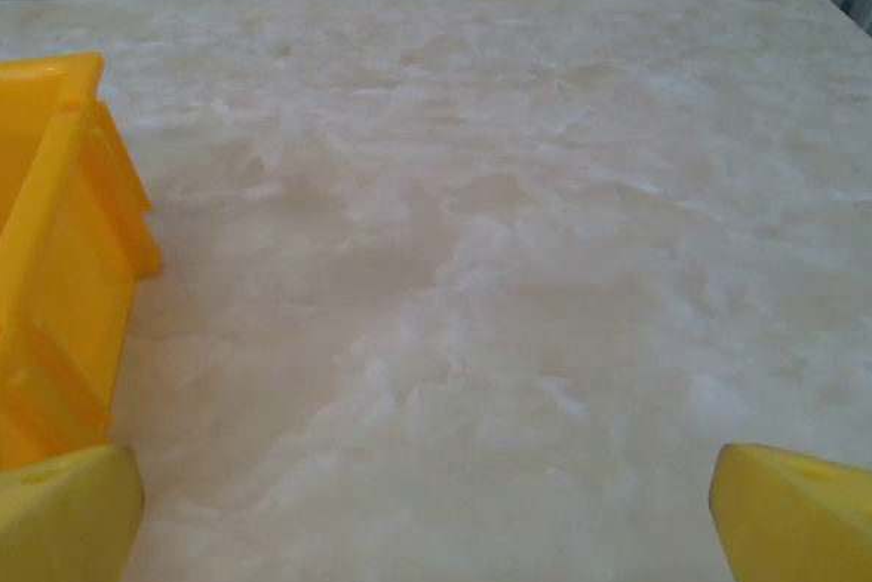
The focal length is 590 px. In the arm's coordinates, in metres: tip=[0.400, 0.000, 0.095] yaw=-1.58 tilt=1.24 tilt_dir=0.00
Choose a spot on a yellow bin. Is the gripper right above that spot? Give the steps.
Yellow bin: pixel (54, 247)
Going straight down, the gripper lands: below the image
Gap right in the image ≈ -0.098 m
Gap up in the image ≈ 0.069 m
Image right, in the arm's axes = (cos(yaw), sin(yaw)) = (cos(-1.58), sin(-1.58)) = (-0.009, -1.000)
Image up, in the arm's axes = (-sin(yaw), cos(yaw)) = (1.000, -0.009)
Move = gap right × image right + gap up × image up = -0.098 × (-0.009, -1.000) + 0.069 × (1.000, -0.009) = (0.070, 0.097) m
Target = tip + move = (0.400, 0.000) + (0.070, 0.097) = (0.470, 0.097) m
Distance to move = √(0.070² + 0.097²) = 0.120 m
Lined up (within 0.02 m)? 0.120 ≥ 0.02, so no
